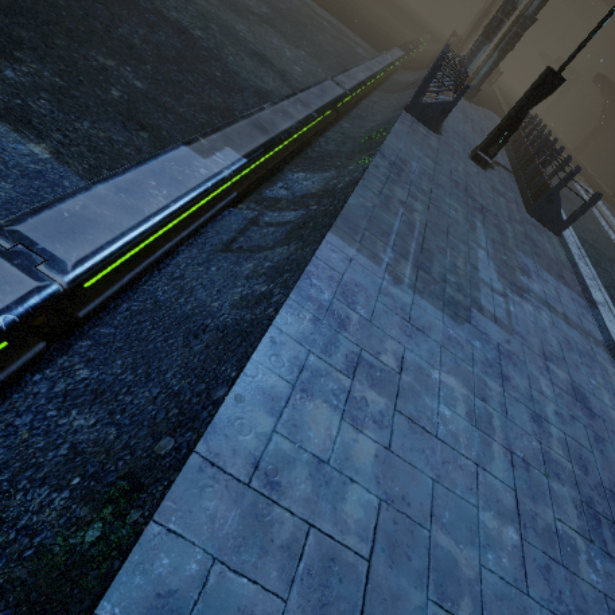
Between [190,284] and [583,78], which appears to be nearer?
[190,284]

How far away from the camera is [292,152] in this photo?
8.34 metres

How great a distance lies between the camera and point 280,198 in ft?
22.0

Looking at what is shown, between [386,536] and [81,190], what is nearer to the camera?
[386,536]

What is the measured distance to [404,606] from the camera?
2.34m

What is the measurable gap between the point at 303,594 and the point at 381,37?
33.2m

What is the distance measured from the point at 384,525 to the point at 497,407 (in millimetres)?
2168

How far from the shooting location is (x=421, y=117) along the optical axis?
1140 centimetres

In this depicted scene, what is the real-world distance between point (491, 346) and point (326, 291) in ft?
7.63

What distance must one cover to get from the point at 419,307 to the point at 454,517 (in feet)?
7.61

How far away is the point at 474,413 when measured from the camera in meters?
3.96

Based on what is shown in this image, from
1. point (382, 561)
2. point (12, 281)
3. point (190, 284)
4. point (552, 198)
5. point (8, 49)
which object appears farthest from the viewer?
point (552, 198)

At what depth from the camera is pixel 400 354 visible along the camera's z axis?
3.96m

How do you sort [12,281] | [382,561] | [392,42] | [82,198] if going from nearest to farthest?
[382,561]
[12,281]
[82,198]
[392,42]

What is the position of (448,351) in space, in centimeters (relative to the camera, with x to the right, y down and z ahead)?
(145, 47, 446)

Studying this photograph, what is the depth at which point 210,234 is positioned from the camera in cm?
540

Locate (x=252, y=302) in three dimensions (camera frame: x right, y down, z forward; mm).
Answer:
(-524, -41, 4060)

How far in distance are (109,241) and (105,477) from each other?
189cm

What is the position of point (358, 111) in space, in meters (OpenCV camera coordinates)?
(1.49, -5.76, 13.06)

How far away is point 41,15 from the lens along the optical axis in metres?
6.99

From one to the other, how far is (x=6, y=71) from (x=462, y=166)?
9158 millimetres

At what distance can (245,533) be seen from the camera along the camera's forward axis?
2.15 m
